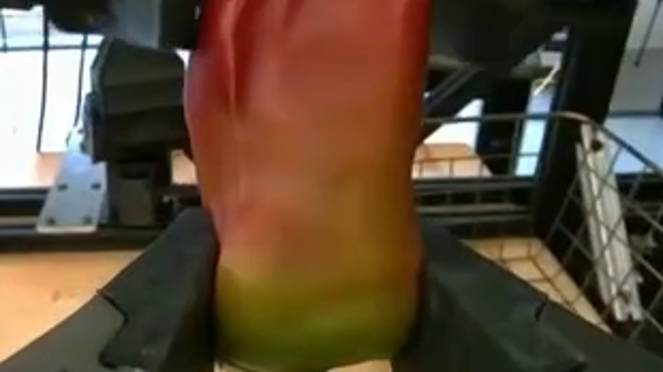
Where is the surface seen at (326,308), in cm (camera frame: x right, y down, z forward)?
(-0.1, 1.6, 9.3)

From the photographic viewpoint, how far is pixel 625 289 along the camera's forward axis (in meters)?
0.57

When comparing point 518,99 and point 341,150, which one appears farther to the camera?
point 518,99

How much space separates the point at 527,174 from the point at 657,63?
2.94 m

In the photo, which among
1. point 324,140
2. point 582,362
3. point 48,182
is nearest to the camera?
point 582,362

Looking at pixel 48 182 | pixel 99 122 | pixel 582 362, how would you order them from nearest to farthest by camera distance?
pixel 582 362 < pixel 99 122 < pixel 48 182

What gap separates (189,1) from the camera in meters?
0.10

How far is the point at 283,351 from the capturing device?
3.67 inches

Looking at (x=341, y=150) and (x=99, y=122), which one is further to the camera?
(x=99, y=122)

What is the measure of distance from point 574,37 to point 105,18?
19.13 inches

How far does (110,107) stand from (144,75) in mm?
35

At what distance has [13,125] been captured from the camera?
7.748ft

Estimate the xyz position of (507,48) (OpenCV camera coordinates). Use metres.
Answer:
(0.026, -0.020, 0.104)

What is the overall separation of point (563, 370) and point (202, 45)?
61 mm

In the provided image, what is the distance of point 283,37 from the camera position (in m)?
0.09

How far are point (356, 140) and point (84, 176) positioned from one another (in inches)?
22.43

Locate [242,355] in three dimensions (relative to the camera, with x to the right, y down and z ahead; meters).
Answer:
(-0.012, 0.022, 0.094)

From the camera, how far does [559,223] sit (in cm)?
61.4

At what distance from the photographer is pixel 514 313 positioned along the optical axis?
76mm

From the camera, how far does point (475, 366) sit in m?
0.08

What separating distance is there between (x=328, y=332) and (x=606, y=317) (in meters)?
0.52

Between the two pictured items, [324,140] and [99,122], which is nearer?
[324,140]

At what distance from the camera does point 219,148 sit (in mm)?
95
